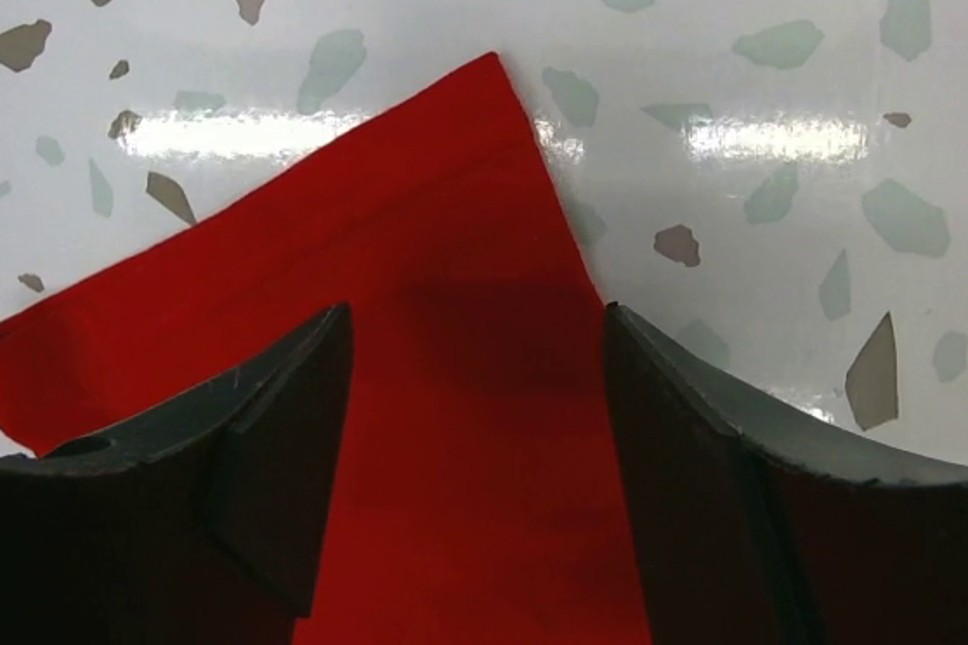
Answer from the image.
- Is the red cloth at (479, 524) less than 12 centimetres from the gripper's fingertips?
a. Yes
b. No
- a.
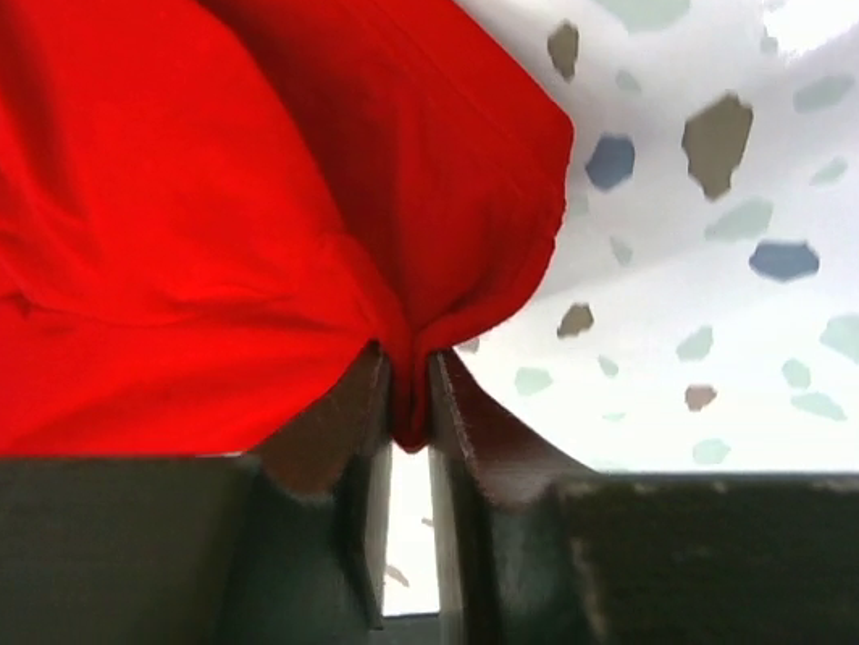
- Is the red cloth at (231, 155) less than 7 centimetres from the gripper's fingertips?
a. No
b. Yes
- a.
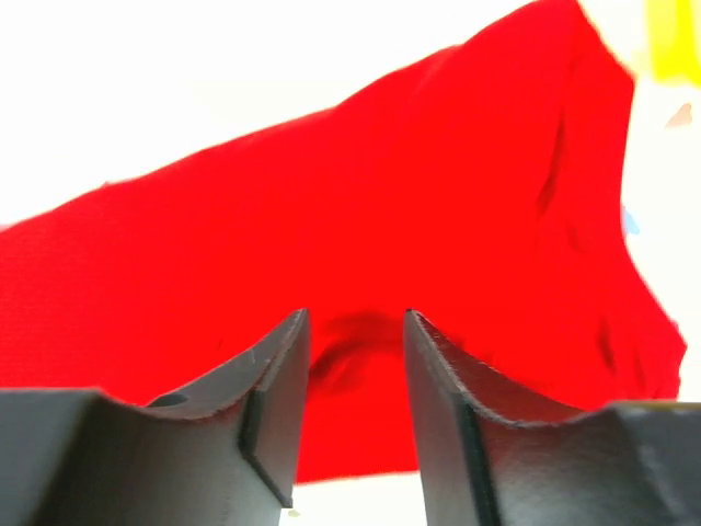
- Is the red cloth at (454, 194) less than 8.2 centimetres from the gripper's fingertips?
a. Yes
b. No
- b.
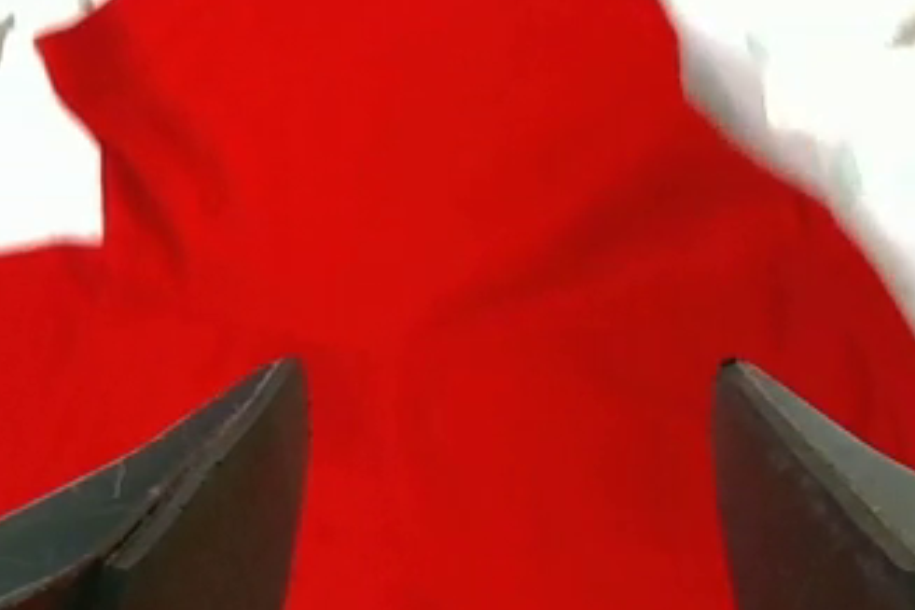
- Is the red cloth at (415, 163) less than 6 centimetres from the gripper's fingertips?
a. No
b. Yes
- a.
